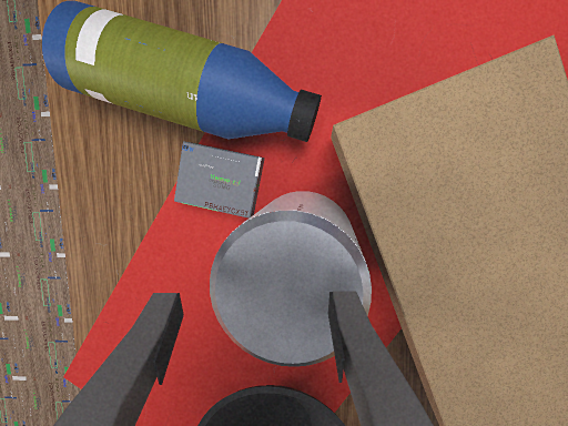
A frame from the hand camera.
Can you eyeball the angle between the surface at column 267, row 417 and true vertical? about 90°
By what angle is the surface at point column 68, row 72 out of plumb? about 50°
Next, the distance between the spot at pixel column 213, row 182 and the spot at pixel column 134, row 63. about 9 cm
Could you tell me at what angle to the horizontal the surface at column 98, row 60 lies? about 12°
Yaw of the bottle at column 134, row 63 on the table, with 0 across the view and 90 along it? about 17°
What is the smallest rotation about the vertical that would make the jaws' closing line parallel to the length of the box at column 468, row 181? about 69°
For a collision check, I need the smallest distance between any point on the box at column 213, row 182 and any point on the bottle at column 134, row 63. about 1 cm
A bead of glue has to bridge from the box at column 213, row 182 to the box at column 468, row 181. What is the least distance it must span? about 5 cm
